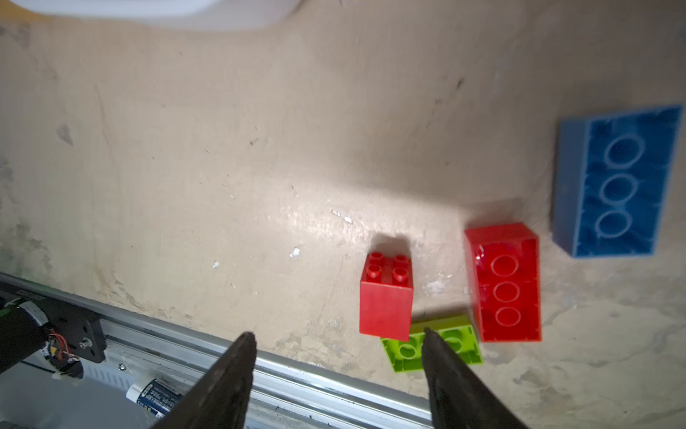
**After rotating the frame by 180°, which direction from the blue brick at (615,151), left or right, would you look to find the small red studded plastic brick at (387,289)?
a) left
b) right**
b) right

**A card covers exactly one half of the image, left or right. Which half must it be if the green brick at (453,328) is showing?
a) left
b) right**
a) left

**Turned a quarter turn counterclockwise, would the green brick at (453,328) sit above the blue brick at (615,151) in the picture?
a) yes
b) no**
b) no

